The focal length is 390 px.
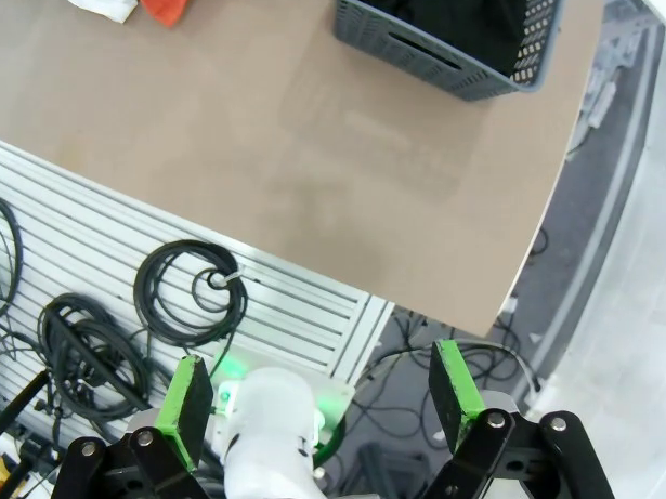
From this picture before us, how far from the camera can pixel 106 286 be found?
0.579 m

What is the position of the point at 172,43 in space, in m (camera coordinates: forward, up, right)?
(0.400, 0.246, -0.191)

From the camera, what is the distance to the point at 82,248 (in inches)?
22.21

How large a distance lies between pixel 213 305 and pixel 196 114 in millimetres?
302

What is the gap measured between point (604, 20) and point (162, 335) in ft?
6.802

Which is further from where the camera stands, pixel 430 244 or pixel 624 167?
pixel 624 167

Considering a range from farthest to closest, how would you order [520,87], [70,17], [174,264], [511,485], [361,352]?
[511,485], [361,352], [174,264], [70,17], [520,87]

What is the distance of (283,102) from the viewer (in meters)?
0.426

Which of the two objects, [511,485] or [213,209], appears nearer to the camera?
[213,209]

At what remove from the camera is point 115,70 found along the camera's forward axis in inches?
15.63

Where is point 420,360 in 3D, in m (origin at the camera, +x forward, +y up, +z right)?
(1.498, -0.441, 0.347)

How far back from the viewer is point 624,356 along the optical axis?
3.748 ft

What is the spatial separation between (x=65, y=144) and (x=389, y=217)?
417mm

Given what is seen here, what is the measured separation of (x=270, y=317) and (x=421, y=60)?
431 mm

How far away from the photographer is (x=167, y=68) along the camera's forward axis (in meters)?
0.405

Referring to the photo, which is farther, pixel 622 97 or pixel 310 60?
pixel 622 97

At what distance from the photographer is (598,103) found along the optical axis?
1.380m

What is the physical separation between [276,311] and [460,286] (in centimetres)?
28.5

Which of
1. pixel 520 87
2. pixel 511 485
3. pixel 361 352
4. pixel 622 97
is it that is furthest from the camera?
pixel 622 97

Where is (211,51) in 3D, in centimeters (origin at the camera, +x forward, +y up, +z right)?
(40.7, 23.2, -14.2)

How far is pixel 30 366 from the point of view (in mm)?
581

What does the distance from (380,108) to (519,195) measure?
0.210 metres

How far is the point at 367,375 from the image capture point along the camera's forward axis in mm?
1481
